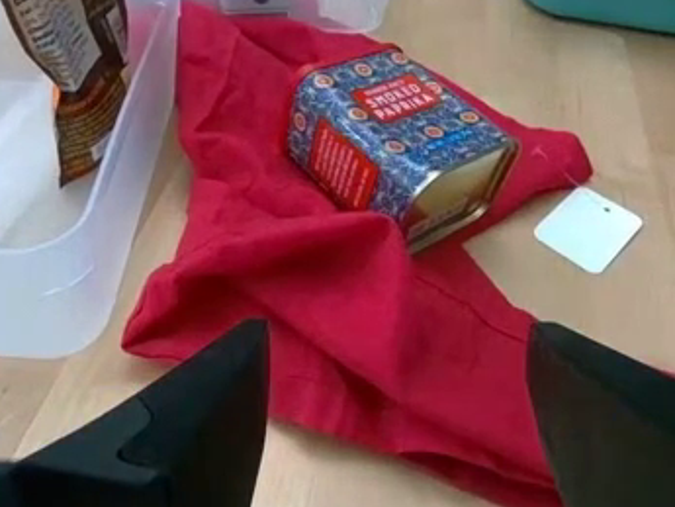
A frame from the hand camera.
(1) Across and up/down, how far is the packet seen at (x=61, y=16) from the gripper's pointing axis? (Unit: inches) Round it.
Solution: Move the gripper 4 in left and 2 in up.
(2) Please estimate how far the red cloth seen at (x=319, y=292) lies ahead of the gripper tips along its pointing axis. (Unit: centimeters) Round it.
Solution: About 10 cm.
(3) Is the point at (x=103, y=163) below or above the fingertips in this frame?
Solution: In the frame, the point at (x=103, y=163) is above the fingertips.
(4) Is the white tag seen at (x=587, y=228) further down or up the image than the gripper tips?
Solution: In the image, the white tag seen at (x=587, y=228) appears further up.
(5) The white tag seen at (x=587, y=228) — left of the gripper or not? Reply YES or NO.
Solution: NO
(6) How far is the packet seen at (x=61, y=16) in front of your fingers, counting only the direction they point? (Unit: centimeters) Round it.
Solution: 16 cm from the fingertips.
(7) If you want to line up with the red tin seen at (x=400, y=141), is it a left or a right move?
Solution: Right, as far as I can tell.
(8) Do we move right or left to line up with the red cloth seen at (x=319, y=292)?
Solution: Left, I think.
